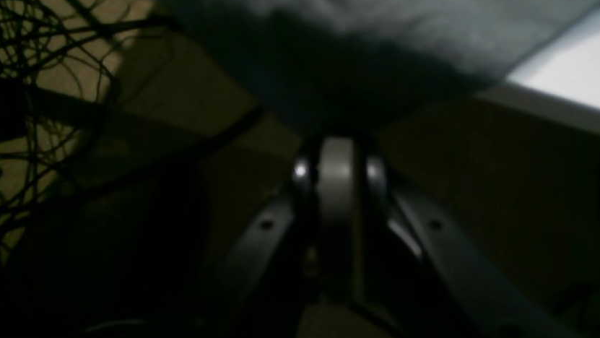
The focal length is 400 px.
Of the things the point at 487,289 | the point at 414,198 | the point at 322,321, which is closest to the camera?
the point at 487,289

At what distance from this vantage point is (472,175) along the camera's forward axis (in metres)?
0.824

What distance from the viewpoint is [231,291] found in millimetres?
66

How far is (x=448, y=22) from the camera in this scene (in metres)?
0.092

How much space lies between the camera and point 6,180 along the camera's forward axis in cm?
85.0

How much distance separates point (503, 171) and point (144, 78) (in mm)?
850

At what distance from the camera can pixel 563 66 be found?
0.093 metres

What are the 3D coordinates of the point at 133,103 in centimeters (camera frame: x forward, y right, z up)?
(95.2, -37.0, 14.5)

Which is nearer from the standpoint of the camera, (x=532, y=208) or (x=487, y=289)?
(x=487, y=289)

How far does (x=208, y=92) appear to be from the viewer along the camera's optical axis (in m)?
0.981

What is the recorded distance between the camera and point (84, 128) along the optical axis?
2.993 feet

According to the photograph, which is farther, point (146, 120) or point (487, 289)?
point (146, 120)

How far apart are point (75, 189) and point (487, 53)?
3.000 ft

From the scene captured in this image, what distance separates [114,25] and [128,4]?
0.071m

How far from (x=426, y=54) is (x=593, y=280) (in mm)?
958

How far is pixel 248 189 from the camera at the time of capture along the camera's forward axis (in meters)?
0.890

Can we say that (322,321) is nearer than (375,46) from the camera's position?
No

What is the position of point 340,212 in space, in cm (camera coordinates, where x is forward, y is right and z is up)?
(8.6, 0.9, -1.0)

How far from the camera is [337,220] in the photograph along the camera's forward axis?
0.284 ft

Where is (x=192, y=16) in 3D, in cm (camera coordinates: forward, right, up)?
(9.4, -2.3, 3.4)

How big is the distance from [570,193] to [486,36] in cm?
95.0

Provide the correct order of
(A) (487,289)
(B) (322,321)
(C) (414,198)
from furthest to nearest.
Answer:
1. (B) (322,321)
2. (C) (414,198)
3. (A) (487,289)

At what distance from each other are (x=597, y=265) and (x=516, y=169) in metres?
0.274
